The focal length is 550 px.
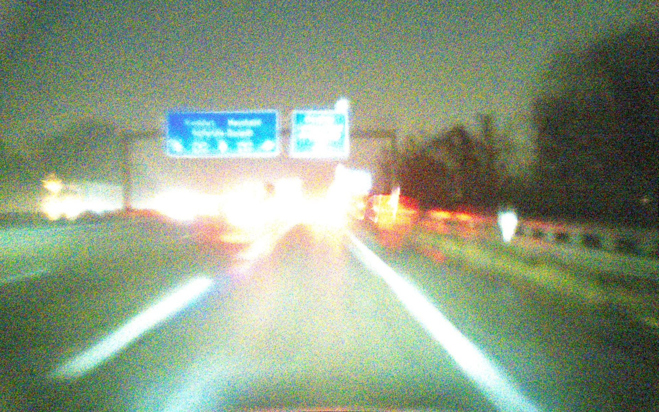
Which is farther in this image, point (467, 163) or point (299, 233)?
point (299, 233)

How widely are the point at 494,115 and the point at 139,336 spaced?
32.5 m

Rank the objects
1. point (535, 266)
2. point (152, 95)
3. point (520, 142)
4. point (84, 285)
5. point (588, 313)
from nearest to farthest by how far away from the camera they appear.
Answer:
point (588, 313) < point (84, 285) < point (535, 266) < point (520, 142) < point (152, 95)

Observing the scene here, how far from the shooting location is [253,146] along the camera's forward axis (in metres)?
45.9

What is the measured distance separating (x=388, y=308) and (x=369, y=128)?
3870 centimetres

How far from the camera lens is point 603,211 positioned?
1685 cm

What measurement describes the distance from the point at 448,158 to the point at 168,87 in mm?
23247

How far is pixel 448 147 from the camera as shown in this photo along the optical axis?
127 feet

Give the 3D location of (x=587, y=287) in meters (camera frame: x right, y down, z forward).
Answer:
(4.22, 1.36, 9.29)

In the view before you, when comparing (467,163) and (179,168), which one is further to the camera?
(179,168)

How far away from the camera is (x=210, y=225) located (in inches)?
1818

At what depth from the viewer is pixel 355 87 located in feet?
150

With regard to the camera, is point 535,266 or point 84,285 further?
point 535,266

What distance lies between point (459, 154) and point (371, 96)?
11.2 m

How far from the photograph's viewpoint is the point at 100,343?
6006mm

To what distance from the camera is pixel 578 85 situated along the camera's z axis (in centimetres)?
1809

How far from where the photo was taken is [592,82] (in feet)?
57.9

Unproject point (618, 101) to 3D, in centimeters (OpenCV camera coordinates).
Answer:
(999, -339, 1951)

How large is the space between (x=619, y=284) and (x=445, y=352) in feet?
14.2

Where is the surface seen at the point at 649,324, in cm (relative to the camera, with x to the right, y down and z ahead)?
(422, 156, 744)

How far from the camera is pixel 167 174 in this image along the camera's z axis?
45.7m

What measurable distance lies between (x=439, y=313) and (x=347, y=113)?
129 ft

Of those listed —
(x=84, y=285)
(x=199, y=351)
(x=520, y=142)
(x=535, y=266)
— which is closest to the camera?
(x=199, y=351)
